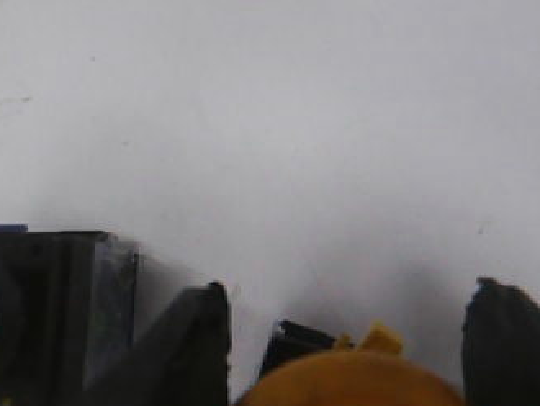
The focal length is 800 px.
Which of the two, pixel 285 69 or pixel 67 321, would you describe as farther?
pixel 285 69

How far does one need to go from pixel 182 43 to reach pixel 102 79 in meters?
0.021

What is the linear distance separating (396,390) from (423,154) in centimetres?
8.2

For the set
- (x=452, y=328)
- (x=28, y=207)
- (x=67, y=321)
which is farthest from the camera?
(x=28, y=207)

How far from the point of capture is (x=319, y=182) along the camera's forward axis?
0.590ft

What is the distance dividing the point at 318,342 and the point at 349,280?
15 millimetres

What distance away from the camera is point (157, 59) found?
0.192 m

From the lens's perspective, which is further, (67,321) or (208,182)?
(208,182)

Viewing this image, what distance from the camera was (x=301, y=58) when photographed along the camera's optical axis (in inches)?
7.33

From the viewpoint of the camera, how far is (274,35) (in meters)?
0.188

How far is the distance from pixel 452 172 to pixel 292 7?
0.055 m

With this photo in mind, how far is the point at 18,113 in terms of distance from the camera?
0.642ft

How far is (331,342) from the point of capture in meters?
0.171

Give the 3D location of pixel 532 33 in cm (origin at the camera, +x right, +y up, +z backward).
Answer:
(6.0, 3.9, -17.7)

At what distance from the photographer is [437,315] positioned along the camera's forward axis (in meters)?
0.170

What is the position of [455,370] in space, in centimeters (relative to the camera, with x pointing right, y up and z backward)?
(3.9, -3.5, -16.7)

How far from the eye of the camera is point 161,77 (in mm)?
191

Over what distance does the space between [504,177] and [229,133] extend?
6.3 cm

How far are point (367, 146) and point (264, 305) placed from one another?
42 mm

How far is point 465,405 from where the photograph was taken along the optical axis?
10.8cm

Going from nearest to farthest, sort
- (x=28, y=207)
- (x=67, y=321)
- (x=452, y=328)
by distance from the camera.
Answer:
(x=67, y=321), (x=452, y=328), (x=28, y=207)

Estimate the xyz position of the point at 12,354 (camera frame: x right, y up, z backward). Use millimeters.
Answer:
(-41, -24, -134)

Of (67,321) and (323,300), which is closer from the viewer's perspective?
(67,321)
